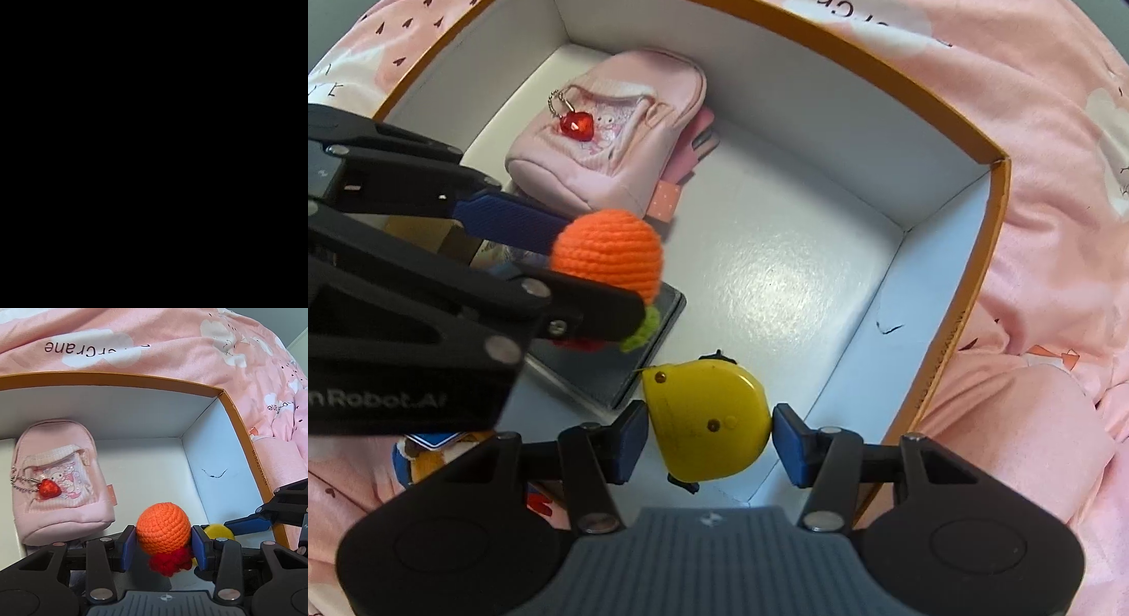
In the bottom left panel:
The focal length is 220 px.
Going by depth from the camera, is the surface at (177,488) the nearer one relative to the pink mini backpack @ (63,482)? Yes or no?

no

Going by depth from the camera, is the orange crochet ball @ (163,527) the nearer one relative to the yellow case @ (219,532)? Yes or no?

yes

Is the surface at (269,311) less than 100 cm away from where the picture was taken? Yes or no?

no

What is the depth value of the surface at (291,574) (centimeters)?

5.8 cm

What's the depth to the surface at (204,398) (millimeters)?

248 mm

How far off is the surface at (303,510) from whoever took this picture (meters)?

0.133 m

